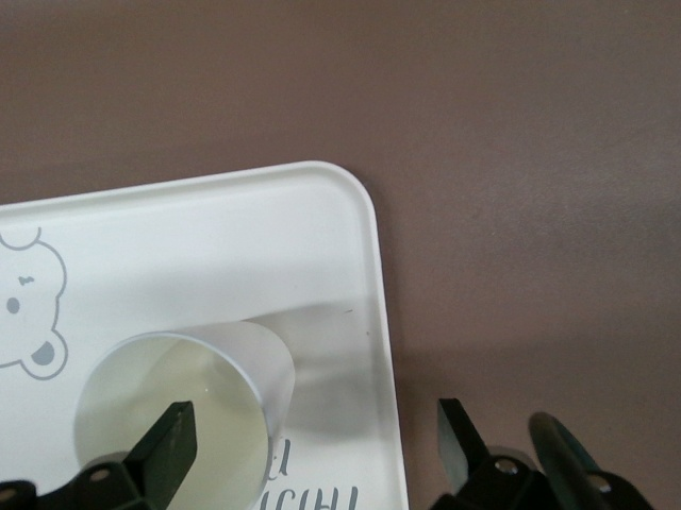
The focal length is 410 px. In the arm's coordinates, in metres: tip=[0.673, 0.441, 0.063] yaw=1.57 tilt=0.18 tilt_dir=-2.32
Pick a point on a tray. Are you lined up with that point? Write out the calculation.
Tray: at (213, 256)
Going straight down, the gripper lands at: (336, 366)
Gap right in the picture ≈ -0.068 m
Gap up in the picture ≈ 0.062 m
Picture right, in the arm's axes = (cos(yaw), sin(yaw)) = (cos(1.57), sin(1.57)) = (0.001, 1.000)
Picture up, in the arm's axes = (-sin(yaw), cos(yaw)) = (-1.000, 0.001)
Move = gap right · picture right + gap up · picture up = -0.068 · (0.001, 1.000) + 0.062 · (-1.000, 0.001) = (-0.062, -0.068) m
New position = tip + move = (0.673, 0.441) + (-0.062, -0.068) = (0.611, 0.373) m
Length of the move = √((-0.062)² + (-0.068)²) = 0.092 m
Lined up (within 0.02 m)? 0.092 ≥ 0.02, so no
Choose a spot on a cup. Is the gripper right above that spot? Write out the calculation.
Cup: at (229, 425)
Going straight down, the gripper lands at: (336, 366)
Gap right in the picture ≈ -0.056 m
Gap up in the picture ≈ -0.028 m
Picture right, in the arm's axes = (cos(yaw), sin(yaw)) = (cos(1.57), sin(1.57)) = (0.001, 1.000)
Picture up, in the arm's axes = (-sin(yaw), cos(yaw)) = (-1.000, 0.001)
Move = gap right · picture right + gap up · picture up = -0.056 · (0.001, 1.000) + (-0.028) · (-1.000, 0.001) = (0.028, -0.056) m
New position = tip + move = (0.673, 0.441) + (0.028, -0.056) = (0.701, 0.385) m
Length of the move = √(0.028² + (-0.056)²) = 0.063 m
Lined up (within 0.02 m)? 0.063 ≥ 0.02, so no
